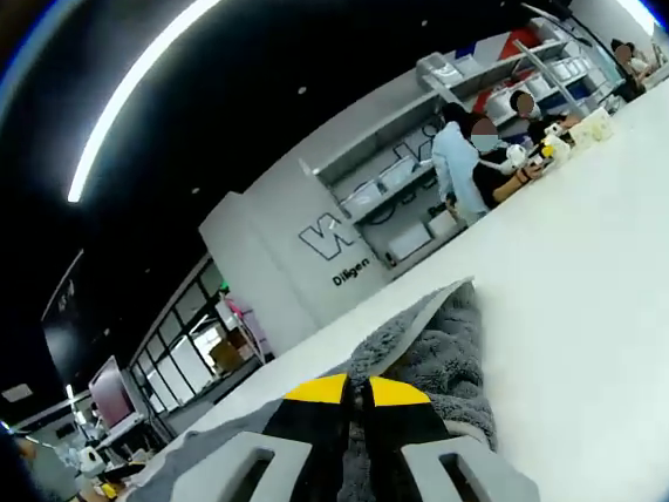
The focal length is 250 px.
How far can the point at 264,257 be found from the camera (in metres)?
2.744

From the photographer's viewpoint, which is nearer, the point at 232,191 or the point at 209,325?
the point at 232,191

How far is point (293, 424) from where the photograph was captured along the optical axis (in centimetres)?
6.9

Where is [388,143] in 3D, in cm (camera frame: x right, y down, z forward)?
(56.1, -116.0, 247.0)

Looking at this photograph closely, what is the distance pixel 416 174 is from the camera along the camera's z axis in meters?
2.008

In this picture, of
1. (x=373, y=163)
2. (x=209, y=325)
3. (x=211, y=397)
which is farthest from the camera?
(x=209, y=325)

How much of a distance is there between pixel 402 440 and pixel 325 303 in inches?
107.86

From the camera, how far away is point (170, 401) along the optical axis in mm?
4067

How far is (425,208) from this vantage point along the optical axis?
247.2 centimetres

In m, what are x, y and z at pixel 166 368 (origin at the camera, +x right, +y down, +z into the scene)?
(-3.673, 2.442, 4.051)

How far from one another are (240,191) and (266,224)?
0.596 m

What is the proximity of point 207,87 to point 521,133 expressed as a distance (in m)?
3.131

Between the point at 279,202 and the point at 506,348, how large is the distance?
9.519 feet

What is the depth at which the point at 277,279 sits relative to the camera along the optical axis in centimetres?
270.1

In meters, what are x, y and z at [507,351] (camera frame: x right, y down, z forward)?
(0.125, 0.072, 0.139)

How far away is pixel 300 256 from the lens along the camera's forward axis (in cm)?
280.3

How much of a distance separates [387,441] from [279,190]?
117.65 inches

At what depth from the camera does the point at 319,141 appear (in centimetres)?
275.2

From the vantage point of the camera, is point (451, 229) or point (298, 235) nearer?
point (451, 229)

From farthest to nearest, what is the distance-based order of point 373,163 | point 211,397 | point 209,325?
point 209,325 → point 373,163 → point 211,397

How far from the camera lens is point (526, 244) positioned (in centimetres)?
29.5

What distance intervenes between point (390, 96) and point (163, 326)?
216.49 inches

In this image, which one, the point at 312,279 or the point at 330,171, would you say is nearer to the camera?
the point at 330,171
